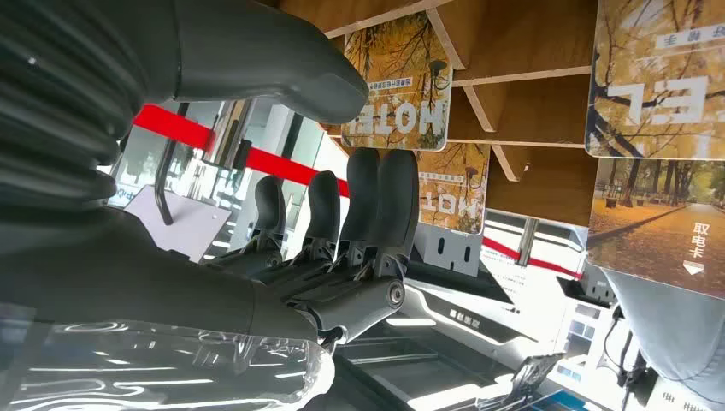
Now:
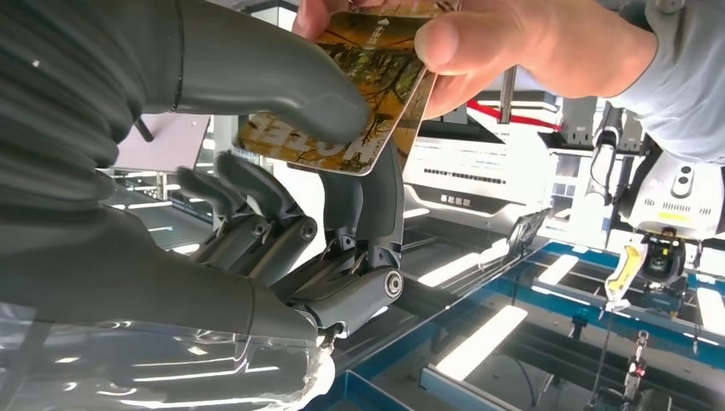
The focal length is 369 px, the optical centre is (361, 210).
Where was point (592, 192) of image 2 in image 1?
[603, 366]
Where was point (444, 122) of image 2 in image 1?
[454, 269]
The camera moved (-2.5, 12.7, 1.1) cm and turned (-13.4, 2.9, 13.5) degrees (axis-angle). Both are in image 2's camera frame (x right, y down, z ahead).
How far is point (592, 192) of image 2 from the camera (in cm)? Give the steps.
In image 1: (603, 366)
Lens distortion: small
Corrected for the turn = (603, 366) rotated by (13.4, -2.9, -13.5) degrees = (584, 217)
Parallax in y = 217 - 192 = 25 px
Pixels from centre = 217 - 210 = 7 px
Depth = (focal length * move down - pixels from centre * move ahead) / parallax = (369 * 12.7 - 7 * 1.1) / 25 = (4686.3 - 7.7) / 25 = 4678.6 / 25 = 187.1 cm
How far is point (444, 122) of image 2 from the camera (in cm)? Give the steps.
In image 1: (454, 269)
Lens distortion: small
Corrected for the turn = (454, 269) rotated by (13.4, -2.9, -13.5) degrees = (435, 162)
Parallax in y = 162 - 122 = 40 px
Pixels from centre = 162 - 210 = -48 px
Depth = (focal length * move down - pixels from centre * move ahead) / parallax = (369 * 12.7 - (-48) * 1.1) / 40 = (4686.3 - (-52.8)) / 40 = 4739.1 / 40 = 118.5 cm
